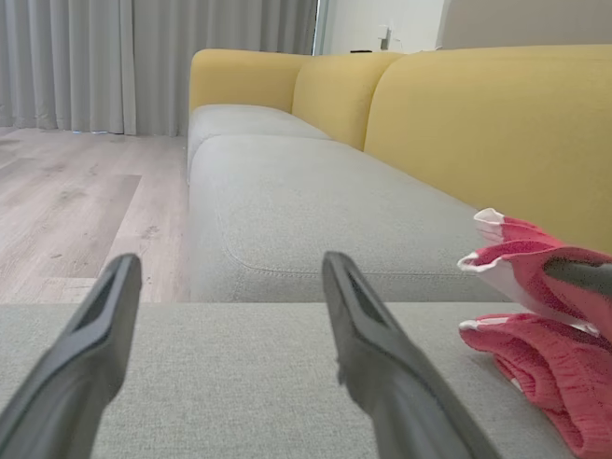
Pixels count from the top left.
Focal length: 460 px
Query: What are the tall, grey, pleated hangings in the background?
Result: They are curtains.
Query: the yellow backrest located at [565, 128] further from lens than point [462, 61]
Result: No.
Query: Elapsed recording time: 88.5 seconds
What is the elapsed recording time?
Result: The elapsed recording time is 88.5 seconds.
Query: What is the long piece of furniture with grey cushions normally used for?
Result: It is normally used for sitting or lounging.
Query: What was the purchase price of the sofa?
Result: The photo cannot show this.
